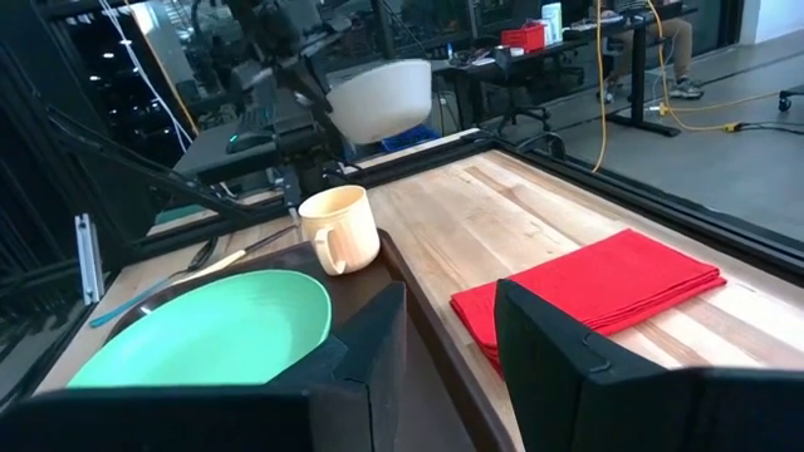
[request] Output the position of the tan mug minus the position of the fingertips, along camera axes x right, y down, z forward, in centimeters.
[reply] (-9.2, -1.9, 36.7)
